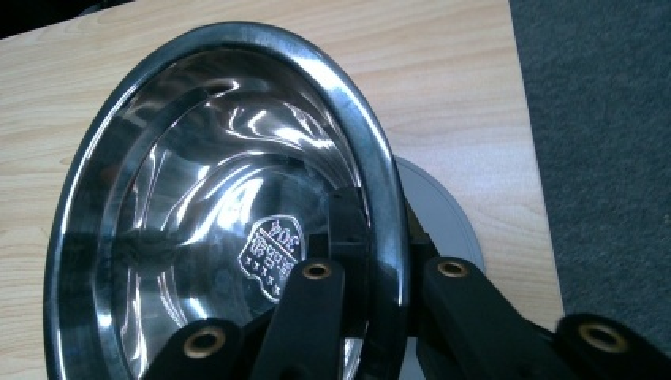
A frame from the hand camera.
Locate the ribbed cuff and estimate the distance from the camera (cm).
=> no ribbed cuff in this image
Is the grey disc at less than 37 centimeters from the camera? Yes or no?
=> yes
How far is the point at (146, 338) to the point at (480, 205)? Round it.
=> approximately 17 centimeters
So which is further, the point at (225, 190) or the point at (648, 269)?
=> the point at (648, 269)
